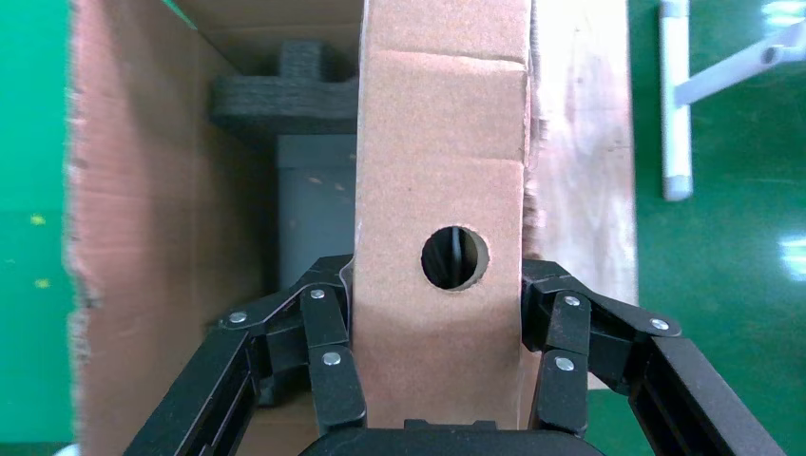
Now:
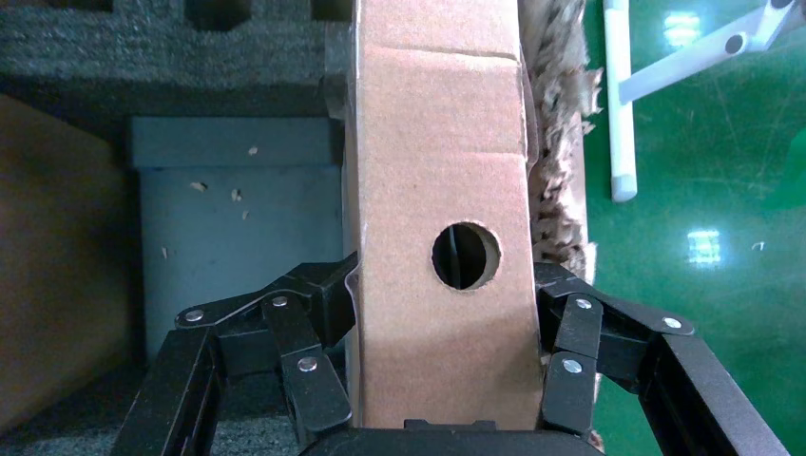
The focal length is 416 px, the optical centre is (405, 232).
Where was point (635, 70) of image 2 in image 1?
[693, 74]
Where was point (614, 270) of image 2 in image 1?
[665, 266]
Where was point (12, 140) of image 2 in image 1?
[217, 151]
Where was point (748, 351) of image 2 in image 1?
out of view
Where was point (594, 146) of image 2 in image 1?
[647, 147]
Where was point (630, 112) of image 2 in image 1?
[687, 115]
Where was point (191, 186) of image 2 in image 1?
[311, 180]
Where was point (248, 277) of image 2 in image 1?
[346, 244]
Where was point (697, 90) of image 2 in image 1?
[762, 91]
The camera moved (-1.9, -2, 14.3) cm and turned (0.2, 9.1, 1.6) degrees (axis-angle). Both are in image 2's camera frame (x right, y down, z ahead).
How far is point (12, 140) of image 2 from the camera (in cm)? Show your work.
In image 1: (217, 151)
Lens distortion: small
Corrected for the turn = (217, 151) rotated by (-0.2, -9.1, -1.6) degrees = (128, 152)
Disparity in x = 128 - 12 = 116 px
Pixels from centre = 128 - 405 = -277 px
Depth = (focal length * move right - pixels from centre * move ahead) / disparity = (416 * (-1.9) - (-277) * 14.3) / 116 = (-790.4 - (-3961.1)) / 116 = 3170.7 / 116 = 27.3 cm
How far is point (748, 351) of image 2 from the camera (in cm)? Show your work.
In image 1: out of view, so can't triangulate
Estimated depth ~ 118.3 cm
